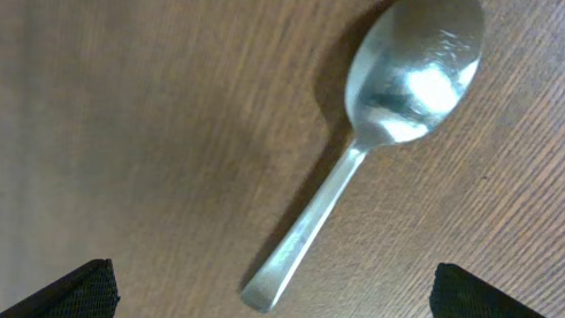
**Estimate the extra distance from the camera to pixel (449, 174) compared with pixel (411, 62). A rough figure will do.**
around 0.03 metres

**i need the depth for pixel (395, 316)
A rough figure will do.**
around 0.20 metres

**Pixel (449, 174) from pixel (411, 150), distance? A rough figure will do.**
around 0.02 metres

